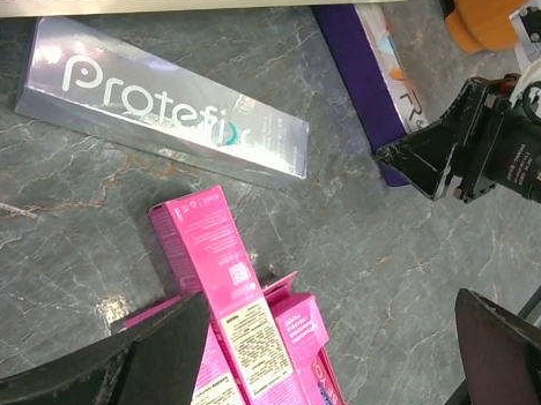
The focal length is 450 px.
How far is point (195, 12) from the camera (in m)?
0.32
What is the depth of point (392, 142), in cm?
40.7
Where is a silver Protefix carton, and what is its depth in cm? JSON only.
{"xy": [89, 83], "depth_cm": 22.6}
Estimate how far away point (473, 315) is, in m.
0.13
